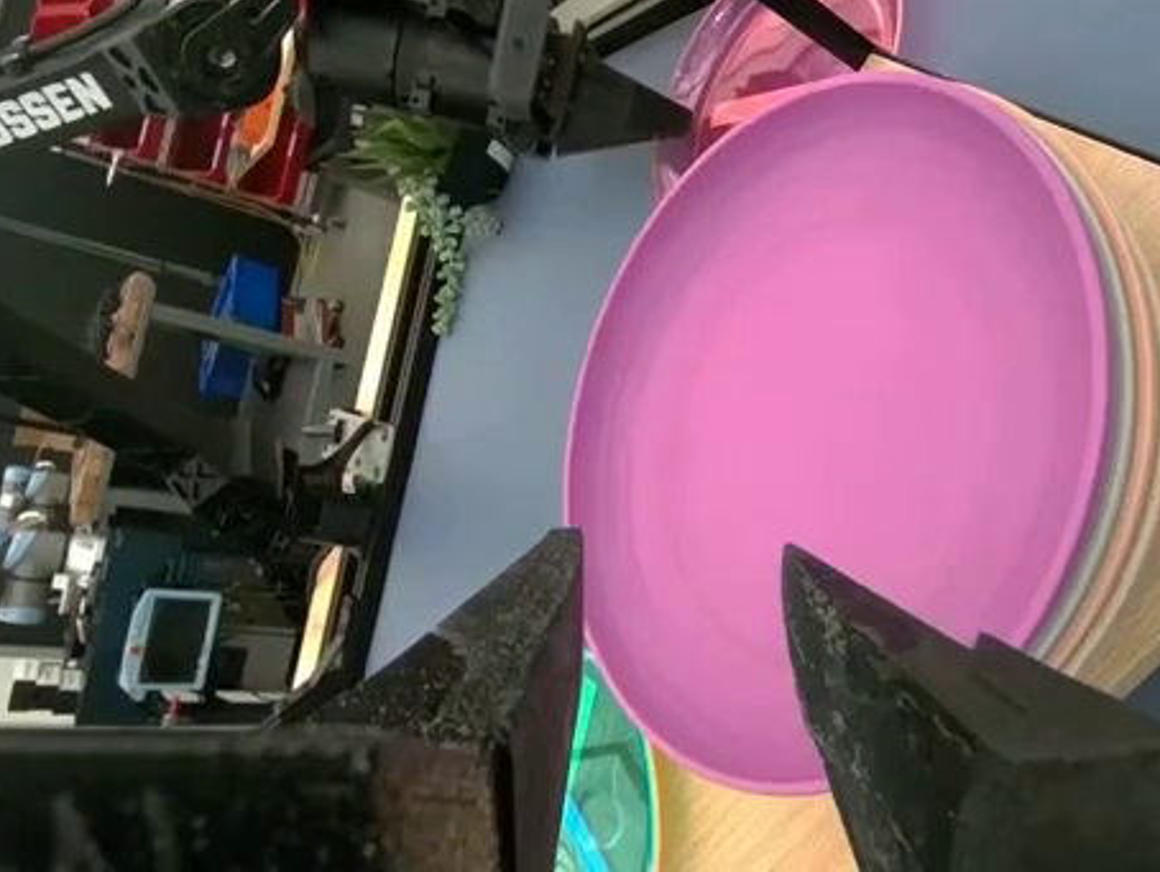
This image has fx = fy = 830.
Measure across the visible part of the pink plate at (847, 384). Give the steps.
Actual span ≈ 18.0 cm
Edge pixels: (724, 781), (955, 88)
Span in pixels = √((955 − 724)² + (781 − 88)²) = 730 px
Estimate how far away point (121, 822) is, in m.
0.04
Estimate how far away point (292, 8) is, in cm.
39.1
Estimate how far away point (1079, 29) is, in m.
0.28
